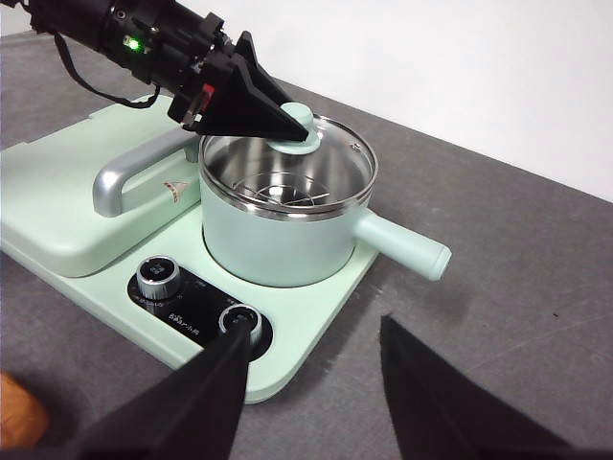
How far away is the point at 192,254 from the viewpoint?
39.9cm

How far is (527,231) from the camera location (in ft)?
1.910

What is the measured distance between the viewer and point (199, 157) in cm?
36.7

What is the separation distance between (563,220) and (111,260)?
0.577m

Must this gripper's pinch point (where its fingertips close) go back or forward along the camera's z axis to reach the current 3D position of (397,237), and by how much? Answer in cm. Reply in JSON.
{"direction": "forward", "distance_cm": 23.8}

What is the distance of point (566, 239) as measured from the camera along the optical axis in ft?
1.905

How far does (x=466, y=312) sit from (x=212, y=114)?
0.328 meters

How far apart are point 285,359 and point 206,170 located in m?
0.164

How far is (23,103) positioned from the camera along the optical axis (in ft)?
2.135

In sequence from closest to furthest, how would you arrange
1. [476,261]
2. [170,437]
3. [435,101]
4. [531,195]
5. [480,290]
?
[170,437]
[480,290]
[476,261]
[531,195]
[435,101]

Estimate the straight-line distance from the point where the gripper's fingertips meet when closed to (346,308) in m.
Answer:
0.330

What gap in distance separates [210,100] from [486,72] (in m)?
0.501

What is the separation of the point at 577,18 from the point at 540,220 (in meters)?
0.272

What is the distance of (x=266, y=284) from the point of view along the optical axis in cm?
38.3

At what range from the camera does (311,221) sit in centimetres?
33.6

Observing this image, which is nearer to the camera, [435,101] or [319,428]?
[319,428]

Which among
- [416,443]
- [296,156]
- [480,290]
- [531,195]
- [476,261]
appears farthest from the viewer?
[531,195]

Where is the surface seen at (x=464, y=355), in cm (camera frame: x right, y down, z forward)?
(14.7, 12.4, 42.4)

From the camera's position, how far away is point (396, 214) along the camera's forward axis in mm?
575

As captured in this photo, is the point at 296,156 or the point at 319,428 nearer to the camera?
the point at 319,428

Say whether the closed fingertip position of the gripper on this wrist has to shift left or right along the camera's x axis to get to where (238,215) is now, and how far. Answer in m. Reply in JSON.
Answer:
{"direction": "left", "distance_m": 0.060}

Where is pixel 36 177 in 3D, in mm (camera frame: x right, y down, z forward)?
(-257, -47, 401)

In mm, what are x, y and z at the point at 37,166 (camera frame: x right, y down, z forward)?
(-264, -60, 414)

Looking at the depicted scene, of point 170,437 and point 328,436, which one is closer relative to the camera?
point 170,437

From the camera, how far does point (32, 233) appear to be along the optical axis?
354 mm

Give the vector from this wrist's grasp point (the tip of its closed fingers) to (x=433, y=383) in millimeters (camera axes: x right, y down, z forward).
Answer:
(22, 0, -39)

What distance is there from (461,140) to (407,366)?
0.704 m
